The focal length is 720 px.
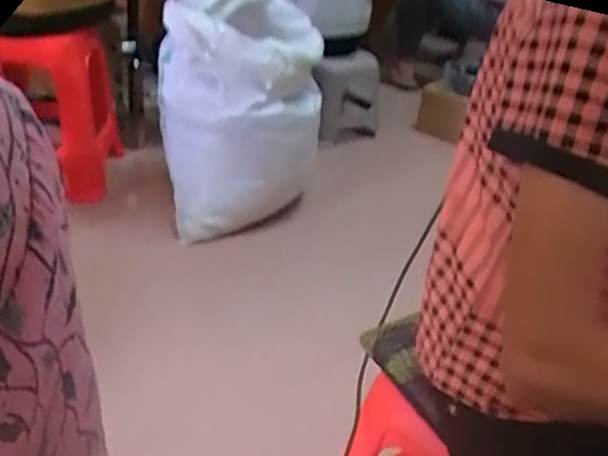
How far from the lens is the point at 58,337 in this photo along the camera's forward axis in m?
0.261

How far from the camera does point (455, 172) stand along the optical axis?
0.716m

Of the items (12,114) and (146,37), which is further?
(146,37)

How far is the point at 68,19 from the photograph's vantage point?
1.908 m

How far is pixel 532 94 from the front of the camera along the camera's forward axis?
547 mm

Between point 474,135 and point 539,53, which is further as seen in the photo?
point 474,135

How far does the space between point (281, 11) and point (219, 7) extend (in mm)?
162

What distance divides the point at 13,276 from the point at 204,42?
5.330 ft

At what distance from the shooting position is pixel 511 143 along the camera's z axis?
0.598 meters

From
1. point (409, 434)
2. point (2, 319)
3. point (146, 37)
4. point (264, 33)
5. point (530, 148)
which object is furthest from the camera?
point (146, 37)

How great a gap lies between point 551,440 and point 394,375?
0.714 feet

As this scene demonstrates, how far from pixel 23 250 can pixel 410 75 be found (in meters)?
2.732

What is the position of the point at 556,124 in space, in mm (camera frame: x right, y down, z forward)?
(188, -77, 533)

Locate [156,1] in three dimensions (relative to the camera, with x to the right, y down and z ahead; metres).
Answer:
(-0.442, -0.680, 2.158)

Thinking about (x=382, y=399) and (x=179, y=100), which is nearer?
(x=382, y=399)

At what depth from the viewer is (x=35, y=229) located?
231mm

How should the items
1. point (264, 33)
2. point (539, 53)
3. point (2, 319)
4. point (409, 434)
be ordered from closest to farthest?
point (2, 319) → point (539, 53) → point (409, 434) → point (264, 33)

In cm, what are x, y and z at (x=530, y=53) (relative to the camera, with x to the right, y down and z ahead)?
(16.8, -13.0, 53.2)

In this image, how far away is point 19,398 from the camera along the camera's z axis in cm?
24.5

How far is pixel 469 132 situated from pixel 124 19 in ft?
6.410

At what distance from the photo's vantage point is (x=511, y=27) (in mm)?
589

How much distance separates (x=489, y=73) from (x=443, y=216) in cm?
14.5

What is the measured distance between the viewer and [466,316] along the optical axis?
0.712 meters
